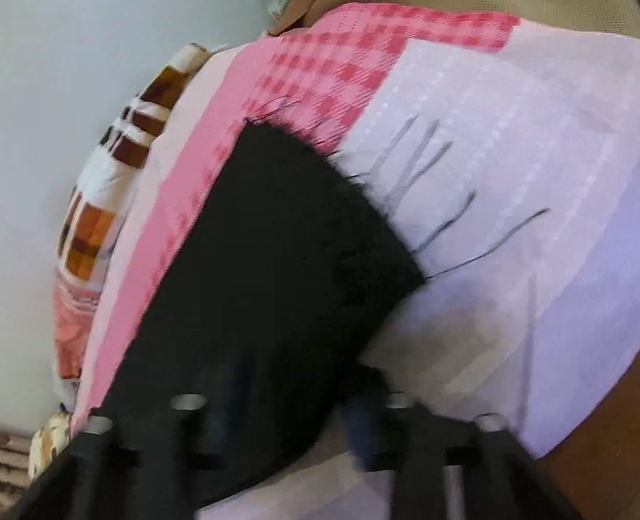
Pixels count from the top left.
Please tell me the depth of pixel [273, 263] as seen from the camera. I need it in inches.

Around 6.3 in

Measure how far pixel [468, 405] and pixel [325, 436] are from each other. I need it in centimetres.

Around 6.2 cm

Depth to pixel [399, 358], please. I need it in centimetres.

Around 10.8 cm

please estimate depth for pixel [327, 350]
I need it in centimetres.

Around 12.2 cm

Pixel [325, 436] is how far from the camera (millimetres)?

Around 118 mm

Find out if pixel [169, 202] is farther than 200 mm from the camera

Yes

